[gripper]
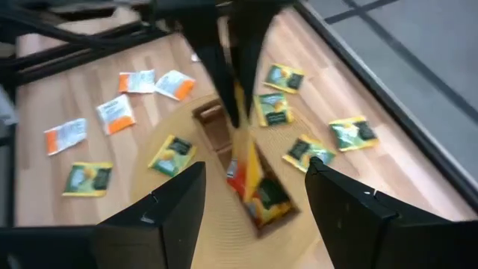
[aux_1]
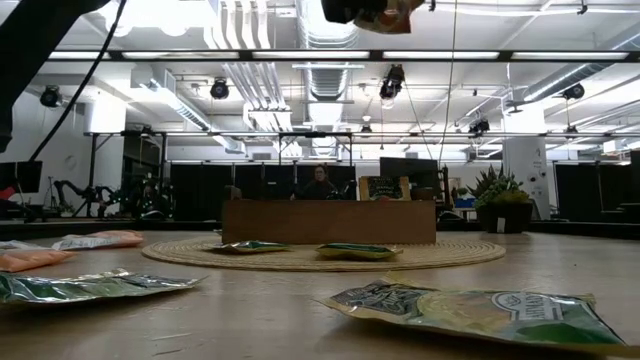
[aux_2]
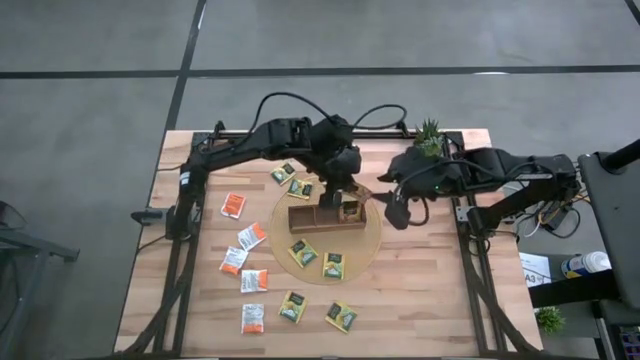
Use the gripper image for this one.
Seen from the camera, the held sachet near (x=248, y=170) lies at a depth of 14 cm.
